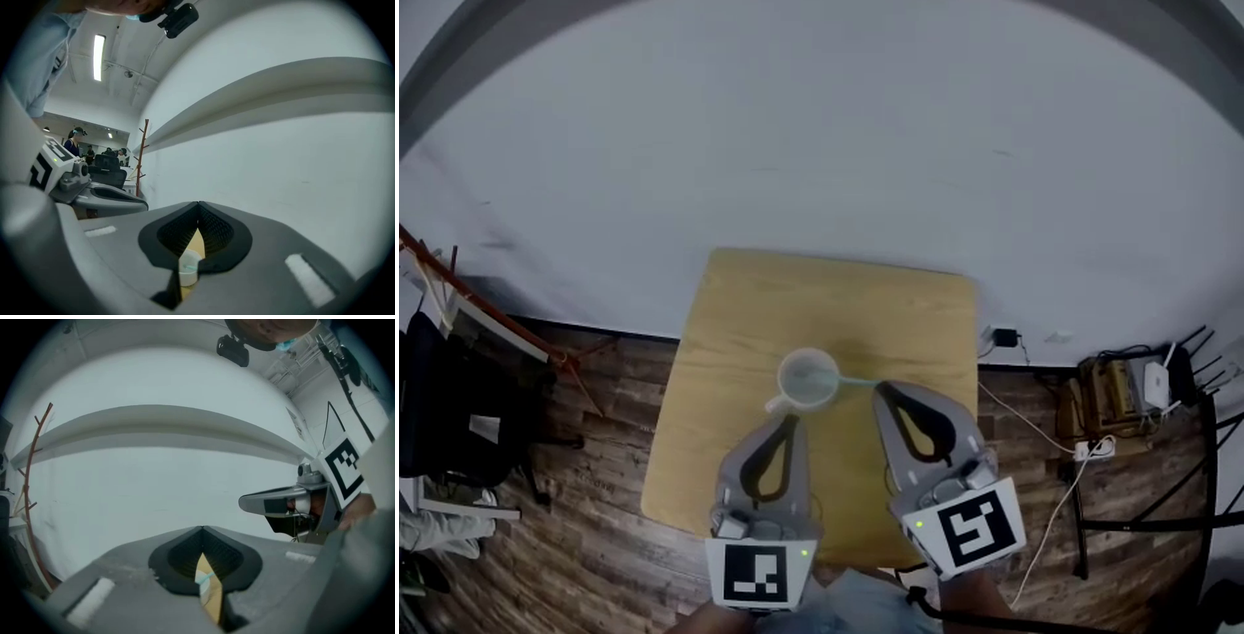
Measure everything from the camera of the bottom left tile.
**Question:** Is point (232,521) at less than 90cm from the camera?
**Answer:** yes

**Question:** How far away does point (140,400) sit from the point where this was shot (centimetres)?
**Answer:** 33.1cm

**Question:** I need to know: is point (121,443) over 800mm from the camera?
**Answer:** no

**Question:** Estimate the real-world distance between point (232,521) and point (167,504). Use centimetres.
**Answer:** 40.3cm

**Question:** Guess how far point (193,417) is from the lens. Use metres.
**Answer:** 0.464m

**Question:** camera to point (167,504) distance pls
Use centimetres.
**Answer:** 45.1cm

